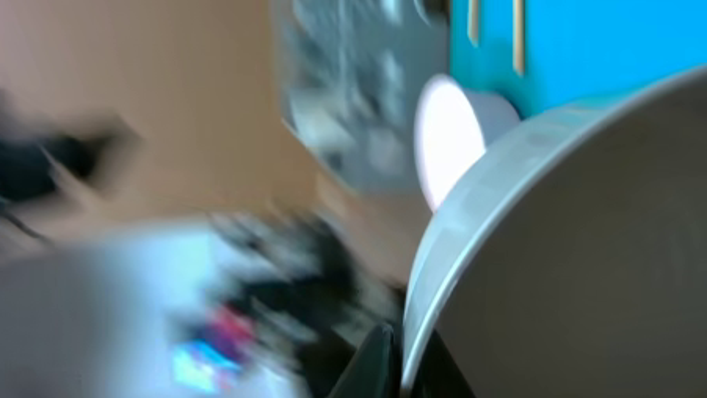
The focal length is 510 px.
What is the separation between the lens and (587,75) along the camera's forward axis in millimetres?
305

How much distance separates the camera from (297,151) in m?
1.05

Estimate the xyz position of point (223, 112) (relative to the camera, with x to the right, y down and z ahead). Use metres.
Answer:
(-0.246, -0.167, 0.991)

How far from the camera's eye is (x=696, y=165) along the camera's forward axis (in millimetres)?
112

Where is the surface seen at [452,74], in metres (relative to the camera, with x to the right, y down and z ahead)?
(0.097, -0.121, 0.483)

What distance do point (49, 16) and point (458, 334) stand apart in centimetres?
98.4

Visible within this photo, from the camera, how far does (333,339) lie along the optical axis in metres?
0.57

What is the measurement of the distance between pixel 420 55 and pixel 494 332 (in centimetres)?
38.9

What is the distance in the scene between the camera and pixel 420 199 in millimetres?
601

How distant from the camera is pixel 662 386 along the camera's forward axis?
0.414 ft

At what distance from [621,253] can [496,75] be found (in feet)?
1.03

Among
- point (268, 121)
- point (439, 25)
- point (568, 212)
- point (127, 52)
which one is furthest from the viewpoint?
point (268, 121)

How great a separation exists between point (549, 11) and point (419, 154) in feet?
0.55

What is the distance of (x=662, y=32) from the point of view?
0.808ft

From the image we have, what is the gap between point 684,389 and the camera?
0.12 metres

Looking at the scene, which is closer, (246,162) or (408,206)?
(408,206)

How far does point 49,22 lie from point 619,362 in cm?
100.5

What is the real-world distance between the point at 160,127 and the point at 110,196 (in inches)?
6.13

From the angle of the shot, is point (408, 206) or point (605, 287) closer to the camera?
point (605, 287)

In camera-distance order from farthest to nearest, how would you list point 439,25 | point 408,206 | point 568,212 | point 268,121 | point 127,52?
point 268,121 → point 127,52 → point 408,206 → point 439,25 → point 568,212

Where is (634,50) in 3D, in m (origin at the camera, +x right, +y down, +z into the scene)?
(0.157, -0.083, 0.266)

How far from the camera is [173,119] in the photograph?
972mm

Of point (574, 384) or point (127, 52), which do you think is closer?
point (574, 384)
